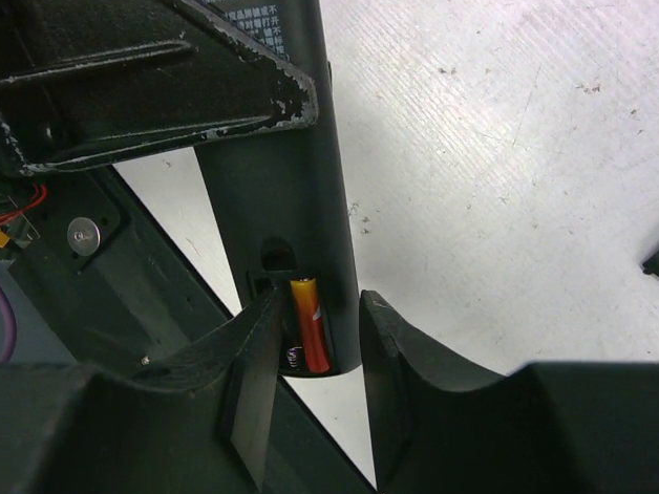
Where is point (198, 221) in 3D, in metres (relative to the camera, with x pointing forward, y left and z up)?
(0.297, 0.094, 0.018)

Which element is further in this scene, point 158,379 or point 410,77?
point 410,77

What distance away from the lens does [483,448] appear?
4.4 cm

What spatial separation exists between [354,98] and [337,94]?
0.037ft

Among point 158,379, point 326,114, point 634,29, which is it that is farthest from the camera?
point 634,29

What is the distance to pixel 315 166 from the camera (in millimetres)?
131

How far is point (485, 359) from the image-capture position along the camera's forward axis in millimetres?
262

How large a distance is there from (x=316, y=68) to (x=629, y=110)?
206 mm

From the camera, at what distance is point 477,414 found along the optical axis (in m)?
0.044

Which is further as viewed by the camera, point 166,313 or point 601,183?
point 166,313

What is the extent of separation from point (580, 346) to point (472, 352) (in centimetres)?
6.3

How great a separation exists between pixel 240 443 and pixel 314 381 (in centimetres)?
22.1

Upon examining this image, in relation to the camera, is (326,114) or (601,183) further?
(601,183)

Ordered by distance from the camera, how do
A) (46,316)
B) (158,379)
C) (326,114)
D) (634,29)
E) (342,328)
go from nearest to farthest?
(158,379)
(326,114)
(342,328)
(634,29)
(46,316)

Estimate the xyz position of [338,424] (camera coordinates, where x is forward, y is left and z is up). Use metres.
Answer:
(0.291, -0.006, -0.125)

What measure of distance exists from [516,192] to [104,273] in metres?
0.301

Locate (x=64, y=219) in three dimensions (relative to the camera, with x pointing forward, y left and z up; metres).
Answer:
(0.315, 0.205, 0.021)

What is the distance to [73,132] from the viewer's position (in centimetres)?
11.5

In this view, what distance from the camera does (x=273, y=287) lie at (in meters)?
0.144

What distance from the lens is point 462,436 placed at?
4.9 cm

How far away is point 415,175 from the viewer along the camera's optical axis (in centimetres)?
25.9

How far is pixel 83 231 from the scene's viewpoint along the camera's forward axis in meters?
0.312

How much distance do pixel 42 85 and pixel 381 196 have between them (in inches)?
7.56
